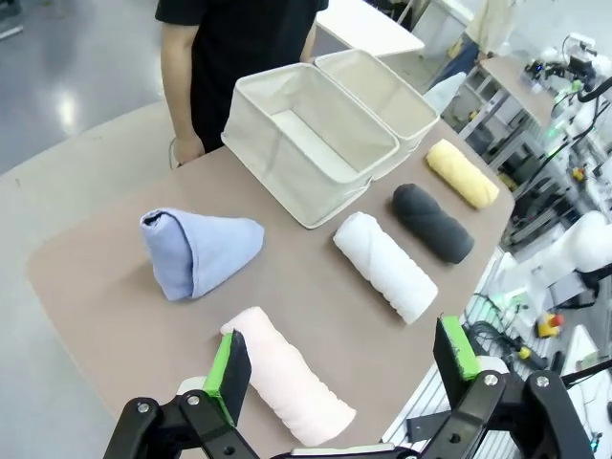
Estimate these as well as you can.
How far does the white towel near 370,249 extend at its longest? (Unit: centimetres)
Around 21.4 centimetres
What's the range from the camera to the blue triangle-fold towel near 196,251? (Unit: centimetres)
Around 40.2 centimetres
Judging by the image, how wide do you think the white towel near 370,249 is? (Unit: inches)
Around 3.3 inches
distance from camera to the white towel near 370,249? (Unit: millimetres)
Around 588 millimetres
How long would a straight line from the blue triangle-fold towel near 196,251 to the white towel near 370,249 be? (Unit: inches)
Around 12.1 inches
